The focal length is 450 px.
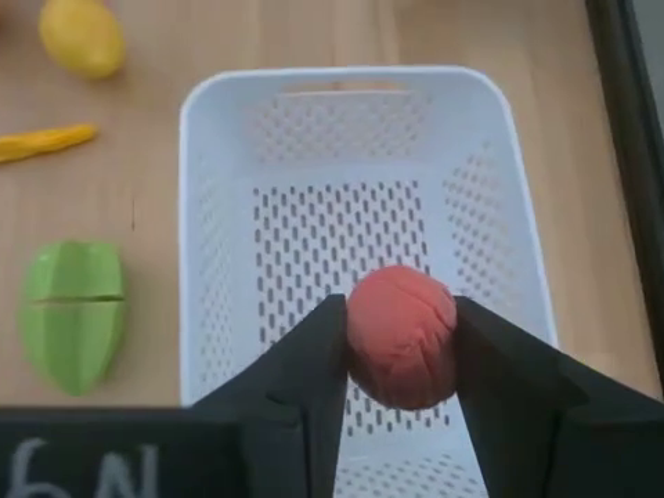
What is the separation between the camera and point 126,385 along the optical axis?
0.250 m

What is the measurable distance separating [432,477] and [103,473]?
21.5 centimetres

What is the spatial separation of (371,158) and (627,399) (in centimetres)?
22.9

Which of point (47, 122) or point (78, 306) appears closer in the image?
point (78, 306)

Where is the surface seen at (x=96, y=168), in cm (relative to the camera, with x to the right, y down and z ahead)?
(-14.3, -4.9, 27.5)

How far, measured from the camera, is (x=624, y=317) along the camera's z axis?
0.283m

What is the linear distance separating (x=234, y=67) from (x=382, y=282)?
0.242 metres

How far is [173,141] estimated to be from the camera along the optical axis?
28.4 centimetres

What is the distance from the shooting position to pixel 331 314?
9.0cm

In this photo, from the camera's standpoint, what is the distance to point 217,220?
0.763 feet

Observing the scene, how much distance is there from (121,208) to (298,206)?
0.346ft

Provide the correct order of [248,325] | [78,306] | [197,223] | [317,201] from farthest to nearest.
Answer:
[317,201]
[248,325]
[78,306]
[197,223]

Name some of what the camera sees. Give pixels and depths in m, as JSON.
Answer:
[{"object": "small red fruit", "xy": [401, 336], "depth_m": 0.098}]

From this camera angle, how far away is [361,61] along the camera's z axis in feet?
1.011

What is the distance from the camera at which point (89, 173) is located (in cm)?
27.4

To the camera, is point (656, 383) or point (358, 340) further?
point (656, 383)

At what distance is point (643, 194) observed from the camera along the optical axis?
288 millimetres

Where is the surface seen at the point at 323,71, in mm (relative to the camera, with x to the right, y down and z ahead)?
(-4, -81, 205)
